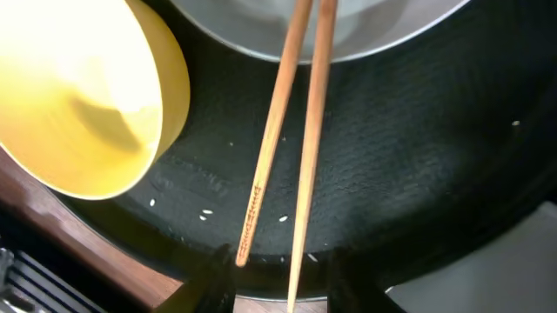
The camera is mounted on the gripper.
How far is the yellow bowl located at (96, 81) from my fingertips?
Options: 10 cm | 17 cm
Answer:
17 cm
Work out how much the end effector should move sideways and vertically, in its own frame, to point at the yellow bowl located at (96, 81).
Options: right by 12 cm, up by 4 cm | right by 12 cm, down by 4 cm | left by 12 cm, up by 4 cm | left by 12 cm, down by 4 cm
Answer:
left by 12 cm, up by 4 cm
